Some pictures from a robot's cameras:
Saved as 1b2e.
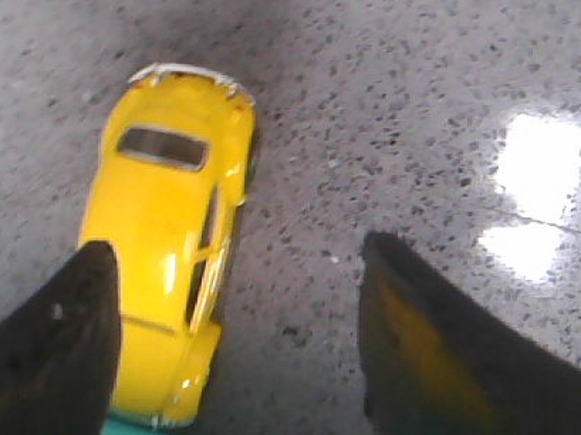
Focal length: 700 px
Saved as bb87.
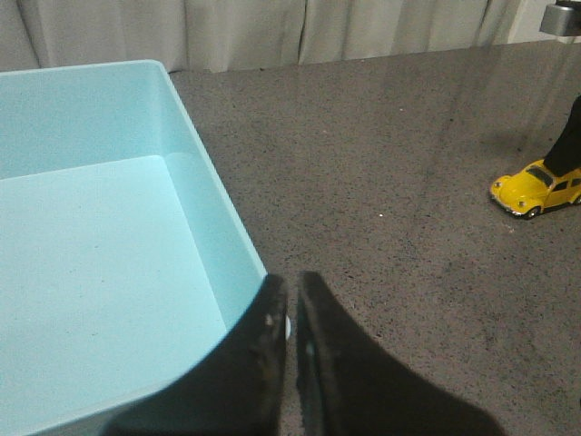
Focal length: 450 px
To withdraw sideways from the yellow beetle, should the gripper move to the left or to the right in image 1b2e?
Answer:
Right.
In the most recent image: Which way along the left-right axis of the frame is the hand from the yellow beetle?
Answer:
Left.
